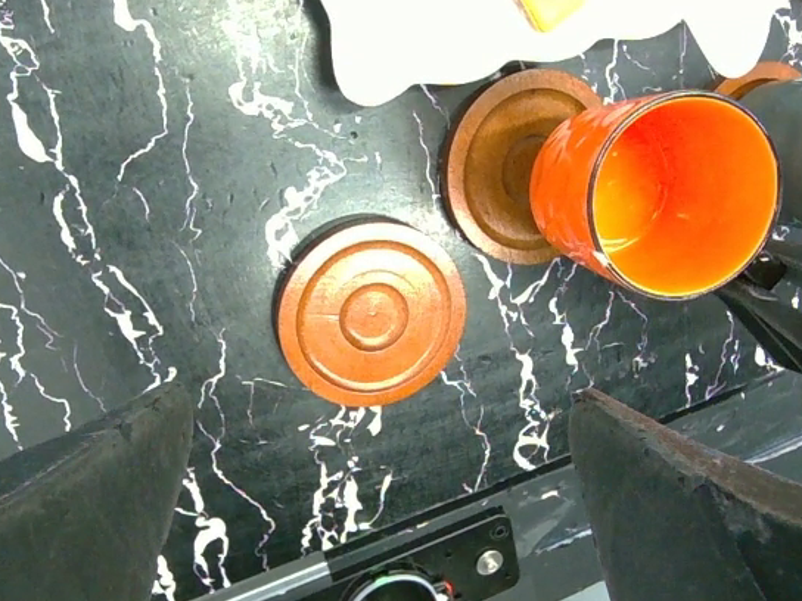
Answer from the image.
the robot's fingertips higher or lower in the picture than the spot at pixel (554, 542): higher
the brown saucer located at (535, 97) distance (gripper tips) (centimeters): 25.8
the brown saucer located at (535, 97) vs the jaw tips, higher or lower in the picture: higher
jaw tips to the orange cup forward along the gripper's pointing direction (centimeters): 18.5
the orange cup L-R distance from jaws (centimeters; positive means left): -14.0
